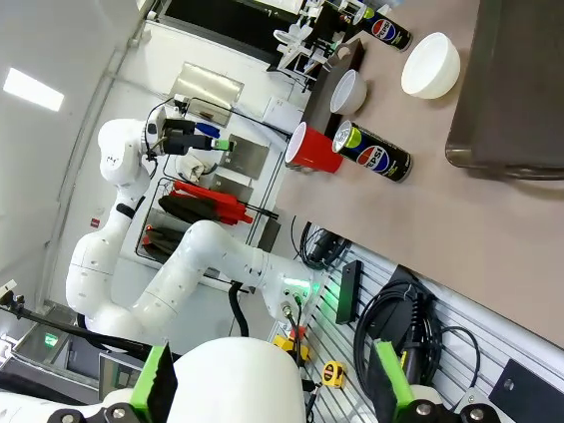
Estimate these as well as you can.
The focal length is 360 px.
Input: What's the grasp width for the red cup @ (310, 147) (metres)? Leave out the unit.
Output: 0.081
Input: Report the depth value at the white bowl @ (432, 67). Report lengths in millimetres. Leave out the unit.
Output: 424
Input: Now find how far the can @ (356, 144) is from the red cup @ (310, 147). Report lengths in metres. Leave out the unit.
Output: 0.289
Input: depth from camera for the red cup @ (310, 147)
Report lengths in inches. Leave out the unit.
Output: 29.7
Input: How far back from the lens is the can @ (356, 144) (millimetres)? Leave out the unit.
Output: 476
